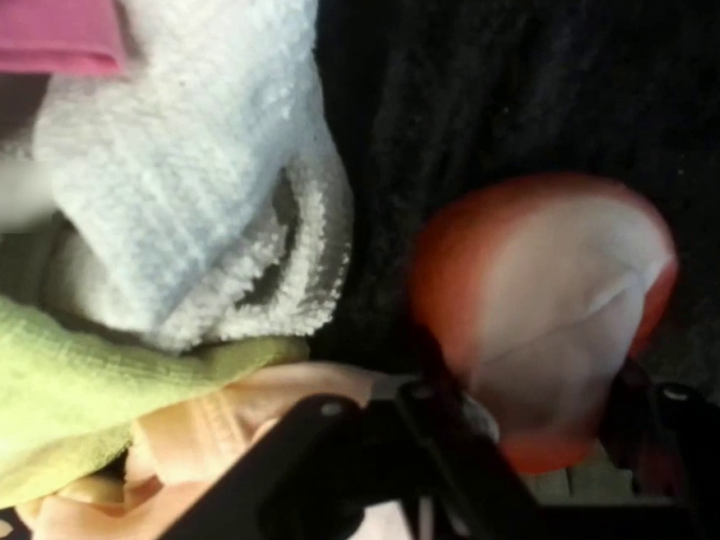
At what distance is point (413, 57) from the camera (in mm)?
179

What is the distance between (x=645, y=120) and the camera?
174 mm

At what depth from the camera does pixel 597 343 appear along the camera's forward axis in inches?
5.59

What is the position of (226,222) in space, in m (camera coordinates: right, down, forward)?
(-0.027, -0.010, 0.125)

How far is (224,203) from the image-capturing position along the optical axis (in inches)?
4.84

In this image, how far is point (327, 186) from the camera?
0.167m

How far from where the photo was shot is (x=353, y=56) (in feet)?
0.596

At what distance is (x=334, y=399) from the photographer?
120 millimetres

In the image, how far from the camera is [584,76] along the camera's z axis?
0.172m

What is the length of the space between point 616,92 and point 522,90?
27 millimetres

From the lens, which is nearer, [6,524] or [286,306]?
[286,306]

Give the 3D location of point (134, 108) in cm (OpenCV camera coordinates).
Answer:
(-4.0, -2.9, 11.1)

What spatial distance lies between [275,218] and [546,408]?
0.267 ft

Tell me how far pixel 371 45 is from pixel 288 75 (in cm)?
6.5

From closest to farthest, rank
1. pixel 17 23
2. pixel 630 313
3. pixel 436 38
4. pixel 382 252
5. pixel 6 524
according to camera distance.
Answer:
1. pixel 17 23
2. pixel 630 313
3. pixel 436 38
4. pixel 382 252
5. pixel 6 524

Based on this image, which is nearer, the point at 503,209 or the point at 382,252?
the point at 503,209

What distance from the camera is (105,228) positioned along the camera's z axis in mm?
112

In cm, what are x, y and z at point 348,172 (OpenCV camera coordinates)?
(-0.3, -3.1, 19.5)

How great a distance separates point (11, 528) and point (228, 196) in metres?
0.189

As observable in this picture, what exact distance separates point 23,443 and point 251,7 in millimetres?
112

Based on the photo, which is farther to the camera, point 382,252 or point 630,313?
point 382,252

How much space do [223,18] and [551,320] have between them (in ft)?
0.314

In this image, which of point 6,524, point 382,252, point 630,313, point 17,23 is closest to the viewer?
point 17,23
